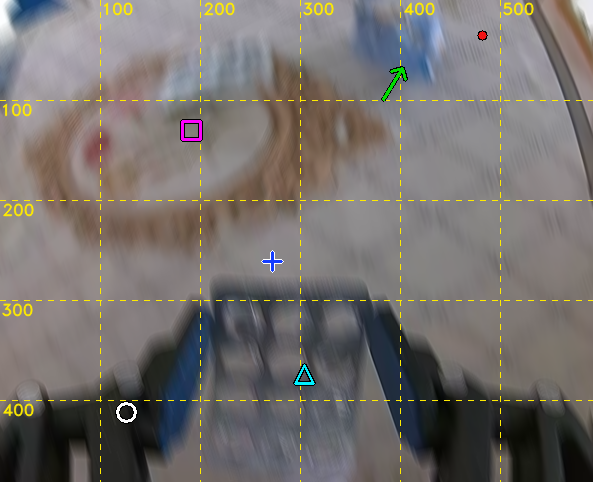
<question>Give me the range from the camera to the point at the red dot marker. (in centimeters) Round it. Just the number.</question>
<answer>29</answer>
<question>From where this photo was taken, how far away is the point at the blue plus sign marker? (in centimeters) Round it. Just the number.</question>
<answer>26</answer>
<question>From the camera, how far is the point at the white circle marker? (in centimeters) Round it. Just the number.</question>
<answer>6</answer>
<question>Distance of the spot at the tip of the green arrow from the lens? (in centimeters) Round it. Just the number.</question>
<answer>28</answer>
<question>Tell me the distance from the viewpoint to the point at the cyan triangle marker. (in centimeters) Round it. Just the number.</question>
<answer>13</answer>
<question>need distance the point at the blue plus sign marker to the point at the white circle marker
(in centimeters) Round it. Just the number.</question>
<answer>20</answer>
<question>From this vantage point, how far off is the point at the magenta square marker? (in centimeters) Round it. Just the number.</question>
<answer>30</answer>
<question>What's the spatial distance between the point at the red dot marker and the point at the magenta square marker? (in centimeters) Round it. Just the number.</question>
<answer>32</answer>
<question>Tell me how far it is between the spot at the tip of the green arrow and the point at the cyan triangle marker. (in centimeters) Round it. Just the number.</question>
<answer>28</answer>
